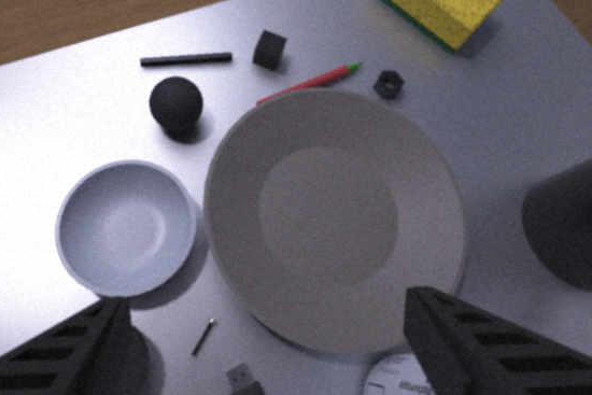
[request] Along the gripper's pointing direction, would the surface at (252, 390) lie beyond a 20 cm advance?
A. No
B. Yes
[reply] A
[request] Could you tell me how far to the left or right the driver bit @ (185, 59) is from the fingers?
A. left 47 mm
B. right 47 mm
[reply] A
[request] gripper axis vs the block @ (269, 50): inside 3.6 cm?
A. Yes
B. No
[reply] B
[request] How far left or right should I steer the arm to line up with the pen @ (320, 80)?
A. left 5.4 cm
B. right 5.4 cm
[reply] B
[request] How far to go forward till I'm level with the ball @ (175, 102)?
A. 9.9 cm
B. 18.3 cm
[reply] B
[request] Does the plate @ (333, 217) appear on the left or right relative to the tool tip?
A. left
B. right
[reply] B
